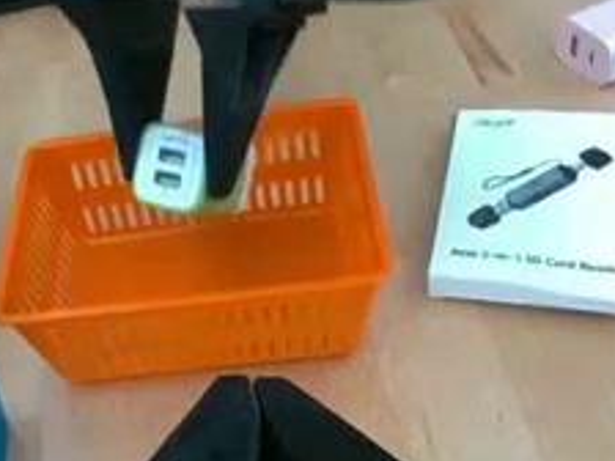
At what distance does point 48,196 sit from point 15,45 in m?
0.22

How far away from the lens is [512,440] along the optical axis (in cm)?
33.9

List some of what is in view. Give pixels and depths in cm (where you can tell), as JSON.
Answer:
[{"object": "orange perforated plastic basket", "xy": [196, 292]}, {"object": "charger block", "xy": [179, 168], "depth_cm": 33.4}]

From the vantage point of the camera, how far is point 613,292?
37.1 cm

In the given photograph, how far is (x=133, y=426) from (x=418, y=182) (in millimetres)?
188

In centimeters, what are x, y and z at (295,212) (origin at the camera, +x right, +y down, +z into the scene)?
(-0.8, -0.8, 43.2)

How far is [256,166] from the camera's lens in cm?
42.0

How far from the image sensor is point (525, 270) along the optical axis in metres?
0.38

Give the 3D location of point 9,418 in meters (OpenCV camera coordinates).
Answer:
(-0.126, 0.079, 0.359)

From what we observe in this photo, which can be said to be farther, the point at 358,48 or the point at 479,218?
the point at 358,48

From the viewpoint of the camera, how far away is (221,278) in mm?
408

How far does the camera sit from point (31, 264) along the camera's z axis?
1.211ft

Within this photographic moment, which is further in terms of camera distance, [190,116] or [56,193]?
[190,116]

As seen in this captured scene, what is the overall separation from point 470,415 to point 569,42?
0.24 metres

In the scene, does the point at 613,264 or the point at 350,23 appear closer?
the point at 613,264

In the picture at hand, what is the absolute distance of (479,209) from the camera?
409 mm

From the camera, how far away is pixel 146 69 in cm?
34.1

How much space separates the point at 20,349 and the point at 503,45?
32.1 cm
